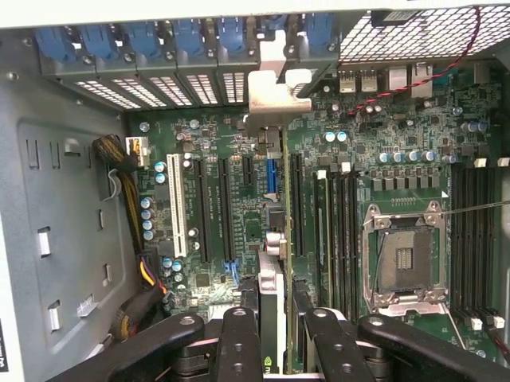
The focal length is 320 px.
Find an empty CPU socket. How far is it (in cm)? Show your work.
Pixel: (402, 259)
Edge pixels: (402, 213), (406, 312)
Apparent size = sqrt((406 - 402)^2 + (312 - 213)^2) = 99 px
Actual size: about 8.8 cm
Distance = focal length * actual size / apparent size = 320 * 8.8 / 99 = 28.4 cm
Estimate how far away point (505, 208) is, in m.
0.281
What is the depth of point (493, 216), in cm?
28.0
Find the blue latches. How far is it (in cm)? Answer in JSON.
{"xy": [143, 44], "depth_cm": 14.3}
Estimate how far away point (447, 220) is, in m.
0.280
